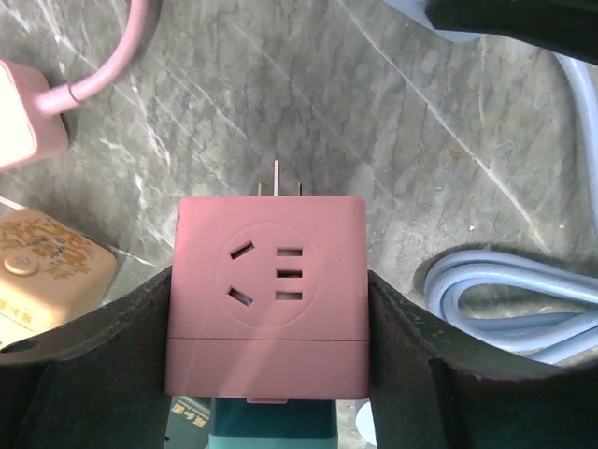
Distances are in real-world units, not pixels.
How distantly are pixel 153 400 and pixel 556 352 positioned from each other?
0.623 feet

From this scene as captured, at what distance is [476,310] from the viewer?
0.717 ft

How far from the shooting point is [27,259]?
0.173 m

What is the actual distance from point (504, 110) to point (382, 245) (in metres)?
0.086

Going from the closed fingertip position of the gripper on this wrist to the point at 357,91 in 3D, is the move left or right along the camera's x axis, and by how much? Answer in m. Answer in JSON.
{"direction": "right", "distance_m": 0.036}

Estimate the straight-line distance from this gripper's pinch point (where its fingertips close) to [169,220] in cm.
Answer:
9.0

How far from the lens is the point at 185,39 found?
0.188 metres

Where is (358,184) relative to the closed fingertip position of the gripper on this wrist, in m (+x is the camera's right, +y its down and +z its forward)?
(0.038, -0.038, 0.054)

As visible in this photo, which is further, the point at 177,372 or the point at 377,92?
the point at 377,92

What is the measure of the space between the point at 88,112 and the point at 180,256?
0.125 metres

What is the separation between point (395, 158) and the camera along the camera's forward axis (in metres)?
0.198

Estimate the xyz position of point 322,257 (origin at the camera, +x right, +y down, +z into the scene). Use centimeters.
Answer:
(0.7, 1.0, 11.9)

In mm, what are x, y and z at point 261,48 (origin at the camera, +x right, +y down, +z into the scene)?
(-18, -82, 187)

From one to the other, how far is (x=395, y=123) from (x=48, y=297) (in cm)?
17.3

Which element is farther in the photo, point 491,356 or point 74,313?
point 74,313

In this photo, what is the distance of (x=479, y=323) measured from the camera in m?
0.213

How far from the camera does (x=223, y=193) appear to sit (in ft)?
0.681

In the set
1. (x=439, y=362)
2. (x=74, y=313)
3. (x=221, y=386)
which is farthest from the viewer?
(x=74, y=313)

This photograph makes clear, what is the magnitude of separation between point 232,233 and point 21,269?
4.27 inches

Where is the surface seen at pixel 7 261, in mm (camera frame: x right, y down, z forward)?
(-123, 16, 166)

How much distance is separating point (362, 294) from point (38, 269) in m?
0.144

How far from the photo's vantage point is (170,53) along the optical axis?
0.190 metres

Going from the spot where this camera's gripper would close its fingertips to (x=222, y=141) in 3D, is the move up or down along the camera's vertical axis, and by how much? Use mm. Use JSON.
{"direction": "up", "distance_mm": 59}

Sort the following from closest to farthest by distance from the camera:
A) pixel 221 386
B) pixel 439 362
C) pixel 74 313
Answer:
pixel 439 362, pixel 221 386, pixel 74 313

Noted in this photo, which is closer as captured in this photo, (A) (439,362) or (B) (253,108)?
(A) (439,362)

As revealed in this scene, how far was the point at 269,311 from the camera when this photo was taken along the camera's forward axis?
0.116 metres

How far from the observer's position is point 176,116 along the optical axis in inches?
7.80
